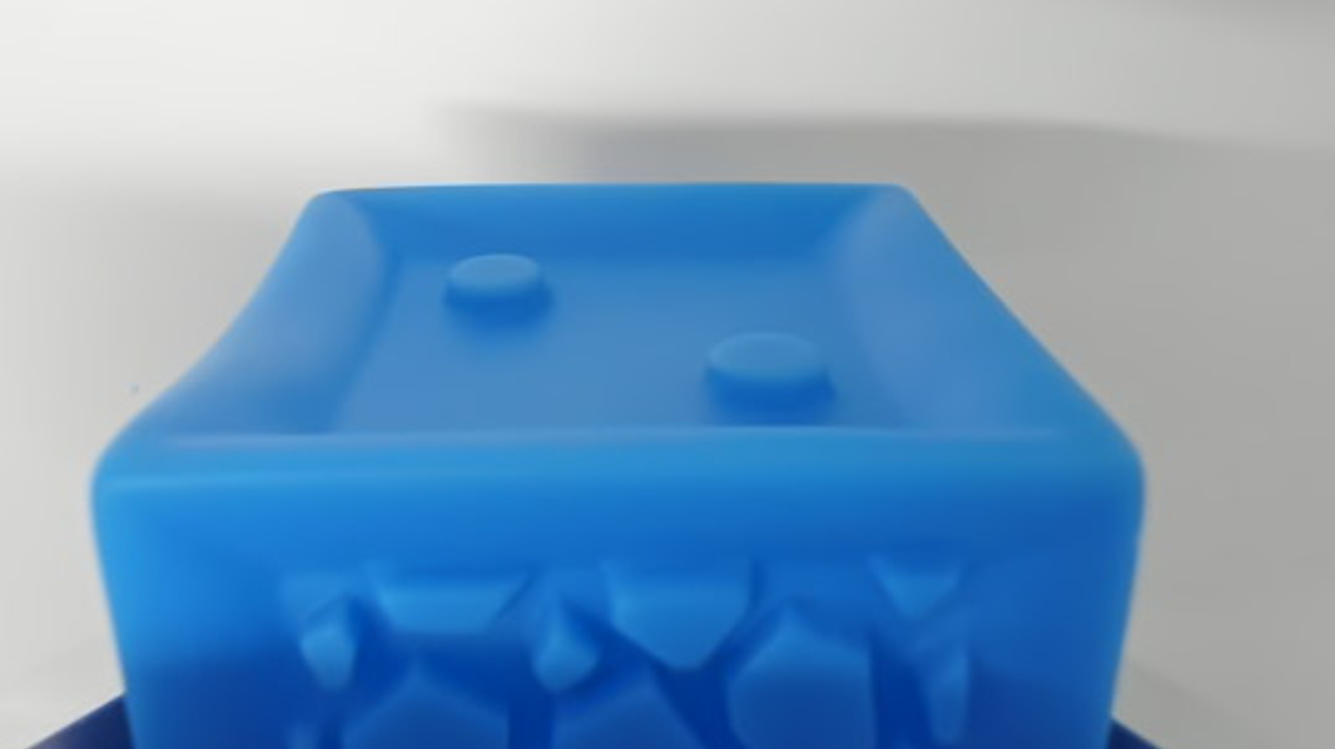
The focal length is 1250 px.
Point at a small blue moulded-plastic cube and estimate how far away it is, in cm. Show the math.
Position in the image: (557, 494)
Endpoints: (98, 502), (1140, 502)
Size in pixels = 1140 - 98 = 1042 px
True size ≈ 5.6 cm
Depth = focal length × true size / size in pixels = 1250 × 5.6 / 1042 = 6.7 cm
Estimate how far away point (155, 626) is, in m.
0.070
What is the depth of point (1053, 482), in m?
0.068
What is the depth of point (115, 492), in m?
0.067
